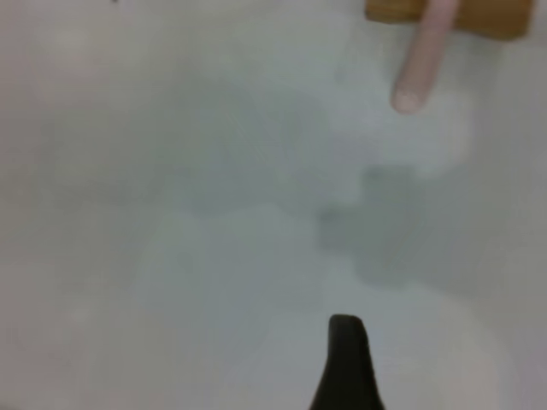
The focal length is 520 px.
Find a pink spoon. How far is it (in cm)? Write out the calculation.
Position in the image: (416, 77)
Edge pixels: (410, 49), (441, 61)
Apparent span = √((441 − 410)² + (61 − 49)²) = 33 px
Actual span ≈ 1.3 cm
Distance from the camera = focal length × actual span / apparent span = 520 × 1.3 / 33 = 20.5 cm
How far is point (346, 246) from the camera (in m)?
0.26
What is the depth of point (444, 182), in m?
0.25
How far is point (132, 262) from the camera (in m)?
0.28
